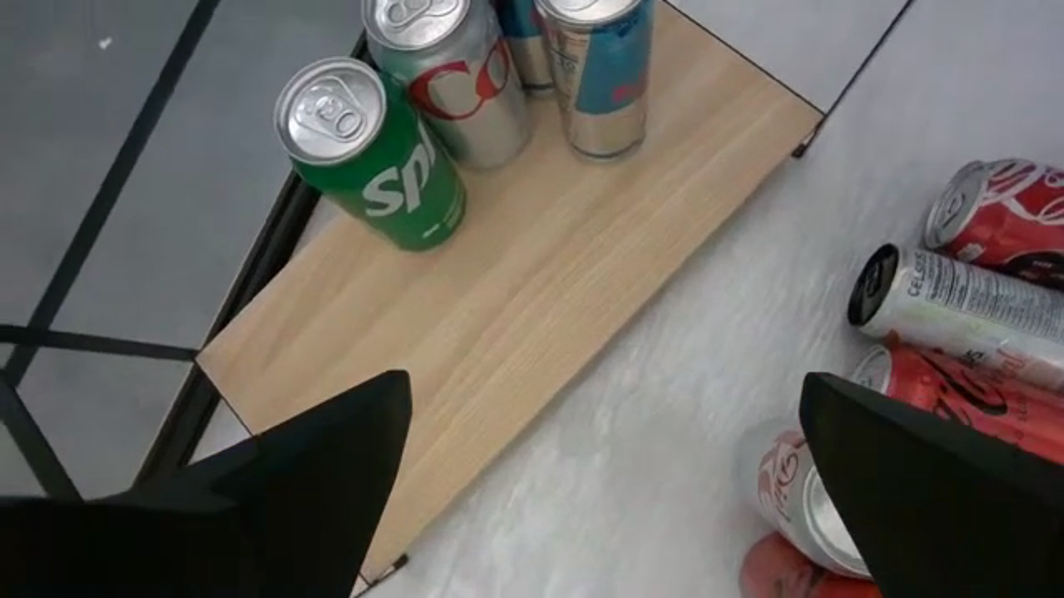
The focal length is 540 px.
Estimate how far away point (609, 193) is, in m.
0.343
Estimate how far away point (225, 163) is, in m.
1.446
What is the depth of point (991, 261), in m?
0.304
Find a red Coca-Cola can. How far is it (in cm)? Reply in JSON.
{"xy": [995, 218], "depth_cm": 29.2}
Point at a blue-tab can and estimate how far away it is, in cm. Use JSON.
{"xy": [600, 30], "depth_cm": 22.3}
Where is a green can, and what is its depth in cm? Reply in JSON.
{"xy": [371, 160], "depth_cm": 24.4}
